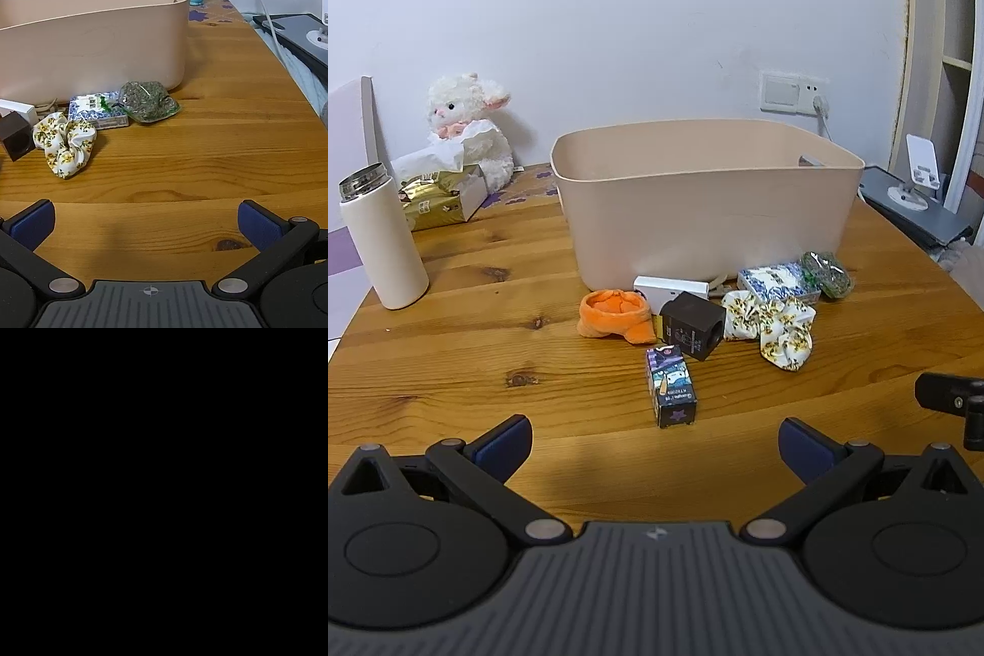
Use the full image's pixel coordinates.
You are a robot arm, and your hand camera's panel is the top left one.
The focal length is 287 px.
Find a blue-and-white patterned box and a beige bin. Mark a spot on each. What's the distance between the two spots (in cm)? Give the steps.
Blue-and-white patterned box: pixel (97, 113), depth ≈ 29.6 cm
Beige bin: pixel (75, 47), depth ≈ 28.4 cm
Offset in the image plane ≈ 7.2 cm
Depth offset = 29.6 − 28.4 = 1.2 cm
Distance = √(offset in the image plane² + depth offset²) = √(7.2² + 1.2²) = 7.3 cm
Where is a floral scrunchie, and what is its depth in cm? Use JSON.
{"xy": [66, 145], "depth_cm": 27.2}
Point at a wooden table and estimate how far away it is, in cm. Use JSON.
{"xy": [229, 143], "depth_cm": 28.3}
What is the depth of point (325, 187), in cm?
23.2
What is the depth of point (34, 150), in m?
0.288
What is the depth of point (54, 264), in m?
0.194
